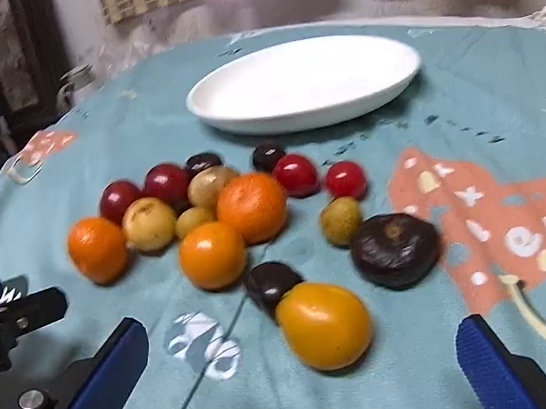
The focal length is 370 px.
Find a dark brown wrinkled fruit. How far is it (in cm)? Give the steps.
Location: (394, 249)
Endpoints: (354, 235), (433, 264)
Apparent size = sqrt((433 - 354)**2 + (264 - 235)**2) = 84 px
Real size ~ 4.5 cm
Distance = focal length * real size / apparent size = 370 * 4.5 / 84 = 19.8 cm
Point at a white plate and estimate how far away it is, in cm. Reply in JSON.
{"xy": [317, 81], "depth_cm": 42.3}
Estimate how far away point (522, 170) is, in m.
0.23
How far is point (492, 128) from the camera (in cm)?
28.2
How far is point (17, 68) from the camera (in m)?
1.26
